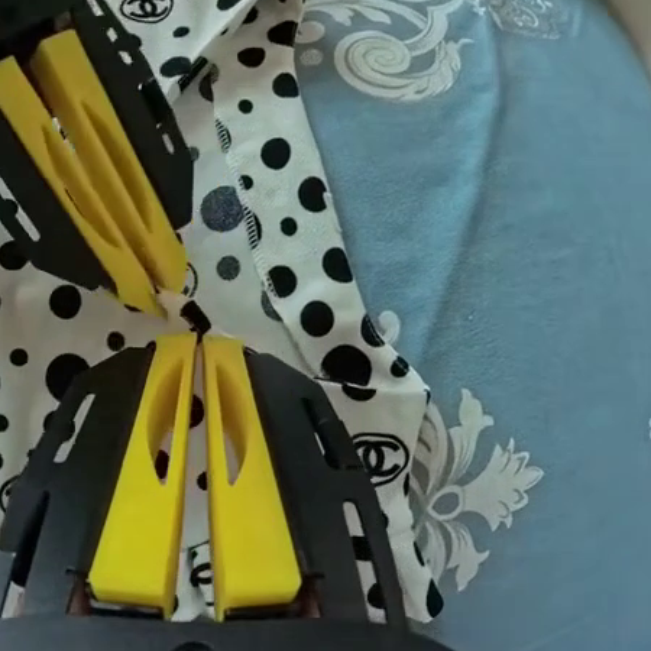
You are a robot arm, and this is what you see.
what is distance of pixel 271,168 to the camera
Give it in centimeters.
22.9 cm
what is distance of the blue bed cover at 538,224 to the camera
Give it in centimeters.
26.6 cm
what is distance of pixel 476,386 to the camera
Give it in centimeters.
24.5 cm
what is distance of pixel 268,284 to the camera
Give it in centimeters.
22.2 cm
what is distance of pixel 294,100 to the camera
Give it in centimeters.
23.3 cm
